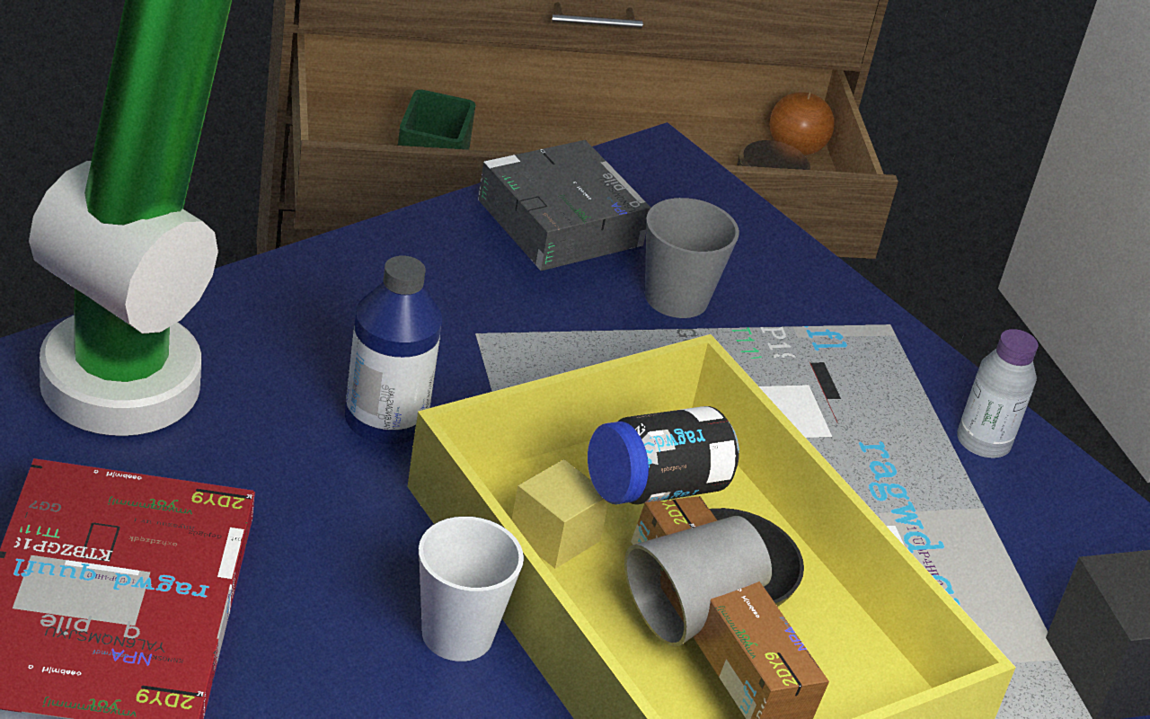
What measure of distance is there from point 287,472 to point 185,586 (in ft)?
0.545

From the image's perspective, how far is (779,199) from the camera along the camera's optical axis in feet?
7.958

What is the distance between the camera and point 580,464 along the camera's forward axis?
1677 mm

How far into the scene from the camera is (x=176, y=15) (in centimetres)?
146.9

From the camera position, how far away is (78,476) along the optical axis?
1550 millimetres

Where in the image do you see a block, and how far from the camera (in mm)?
[560,513], 1560 mm

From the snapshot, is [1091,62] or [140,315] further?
[1091,62]

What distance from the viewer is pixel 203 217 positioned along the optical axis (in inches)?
118.30

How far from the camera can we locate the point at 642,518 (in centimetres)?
154.8

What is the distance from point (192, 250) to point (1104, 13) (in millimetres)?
1641

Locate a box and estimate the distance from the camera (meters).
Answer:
(563, 204), 1.875 meters

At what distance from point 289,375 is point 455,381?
0.430 feet

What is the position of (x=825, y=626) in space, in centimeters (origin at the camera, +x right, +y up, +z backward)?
(18.2, -19.4, -158.0)

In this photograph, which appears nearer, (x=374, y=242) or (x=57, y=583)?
(x=57, y=583)

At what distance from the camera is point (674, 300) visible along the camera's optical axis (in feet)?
6.007

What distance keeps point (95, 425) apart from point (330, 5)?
0.942m

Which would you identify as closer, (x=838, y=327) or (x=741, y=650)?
(x=741, y=650)

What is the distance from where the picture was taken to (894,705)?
143.0 centimetres

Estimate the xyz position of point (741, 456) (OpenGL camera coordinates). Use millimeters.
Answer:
(130, -75, -1696)
